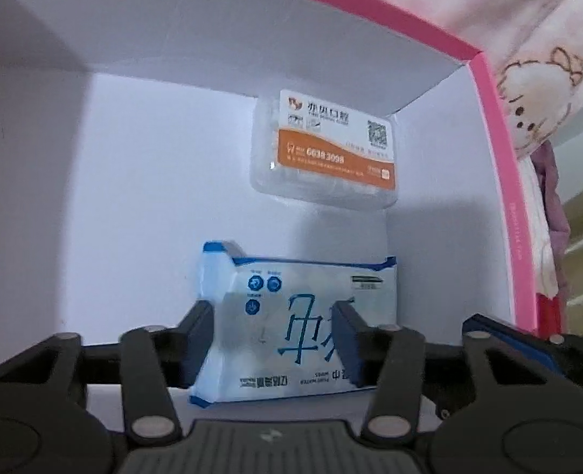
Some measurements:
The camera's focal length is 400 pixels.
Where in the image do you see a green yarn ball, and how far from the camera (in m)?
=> I don't see the green yarn ball anywhere in the frame.
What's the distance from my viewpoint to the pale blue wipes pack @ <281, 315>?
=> Estimated at 0.202 m.
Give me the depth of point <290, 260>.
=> The camera is 0.213 m from point <290, 260>.
